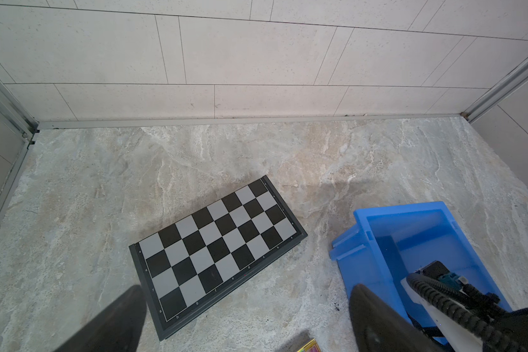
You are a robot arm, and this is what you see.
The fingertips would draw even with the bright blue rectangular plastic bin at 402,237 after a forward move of 22.9 centimetres.
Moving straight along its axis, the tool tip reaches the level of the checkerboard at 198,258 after 16.3 centimetres.
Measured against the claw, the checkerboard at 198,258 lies left.
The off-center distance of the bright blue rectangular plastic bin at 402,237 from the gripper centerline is 28.1 centimetres to the right.
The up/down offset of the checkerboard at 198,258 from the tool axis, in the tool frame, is 15.9 centimetres down.
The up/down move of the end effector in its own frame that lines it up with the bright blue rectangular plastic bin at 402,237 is 18.7 centimetres down.
